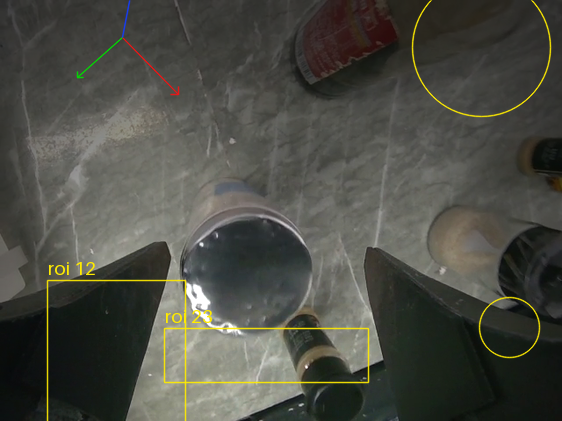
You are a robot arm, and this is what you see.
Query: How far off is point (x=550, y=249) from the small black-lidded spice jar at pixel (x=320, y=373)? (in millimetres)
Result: Approximately 177 millimeters.
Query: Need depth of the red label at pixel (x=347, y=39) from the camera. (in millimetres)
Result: About 174 millimeters from the camera.
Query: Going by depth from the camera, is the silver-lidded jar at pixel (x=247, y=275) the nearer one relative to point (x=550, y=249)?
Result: yep
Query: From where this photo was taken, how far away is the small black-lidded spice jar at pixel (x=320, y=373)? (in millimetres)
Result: Looks like 229 millimeters.
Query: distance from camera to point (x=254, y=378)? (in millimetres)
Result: I'd say 326 millimeters.
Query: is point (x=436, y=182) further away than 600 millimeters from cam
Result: nope
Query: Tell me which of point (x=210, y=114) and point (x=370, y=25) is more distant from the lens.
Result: Point (x=210, y=114) is the more distant one.
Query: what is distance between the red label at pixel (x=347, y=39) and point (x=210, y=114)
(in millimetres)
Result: Estimated: 133 millimeters.
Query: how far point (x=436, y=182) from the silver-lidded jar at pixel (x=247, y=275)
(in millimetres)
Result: Estimated: 249 millimeters.
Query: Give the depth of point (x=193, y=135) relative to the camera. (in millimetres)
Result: Roughly 272 millimeters from the viewpoint.
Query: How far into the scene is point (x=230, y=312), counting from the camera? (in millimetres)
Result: Its depth is about 148 millimeters.
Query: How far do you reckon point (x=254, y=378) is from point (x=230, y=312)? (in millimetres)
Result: Roughly 212 millimeters.
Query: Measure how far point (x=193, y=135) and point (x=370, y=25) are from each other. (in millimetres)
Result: It comes to 165 millimeters.
